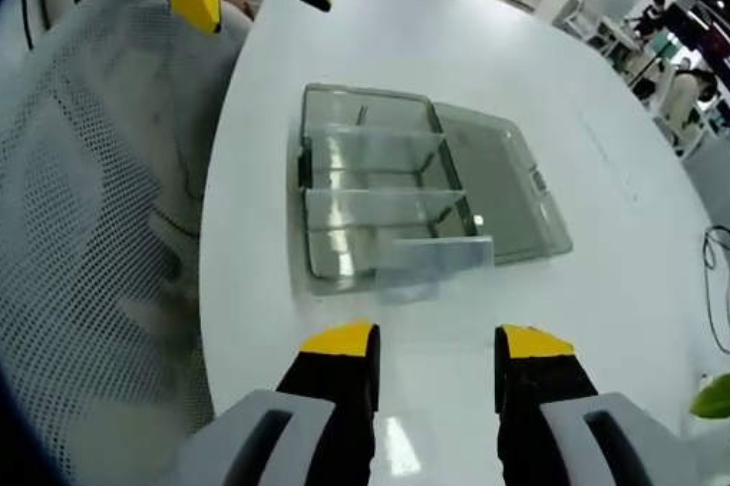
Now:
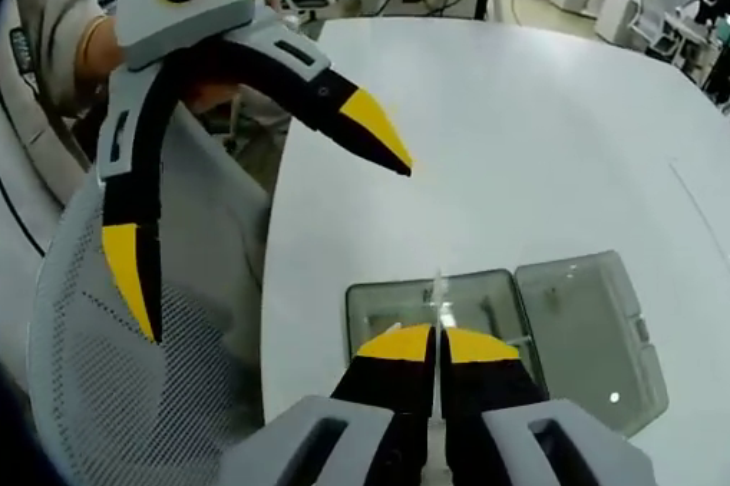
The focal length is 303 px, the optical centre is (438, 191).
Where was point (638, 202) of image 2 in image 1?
[538, 115]
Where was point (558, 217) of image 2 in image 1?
[468, 102]
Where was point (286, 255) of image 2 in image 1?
[244, 90]
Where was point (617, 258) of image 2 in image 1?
[515, 126]
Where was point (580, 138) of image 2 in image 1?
[493, 63]
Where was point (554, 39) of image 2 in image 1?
[486, 1]
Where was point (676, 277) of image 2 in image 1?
[570, 172]
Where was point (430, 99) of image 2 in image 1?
[374, 14]
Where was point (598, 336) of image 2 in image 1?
[501, 173]
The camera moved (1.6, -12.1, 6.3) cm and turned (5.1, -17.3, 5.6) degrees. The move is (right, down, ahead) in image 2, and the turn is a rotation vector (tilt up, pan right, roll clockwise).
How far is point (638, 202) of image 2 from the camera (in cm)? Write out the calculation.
Same point in image 1: (538, 115)
Lens distortion: too large to triangulate
Depth ≈ 33.7 cm
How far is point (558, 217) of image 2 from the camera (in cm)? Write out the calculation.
Same point in image 1: (468, 102)
Lens distortion: too large to triangulate
Depth ≈ 30.7 cm
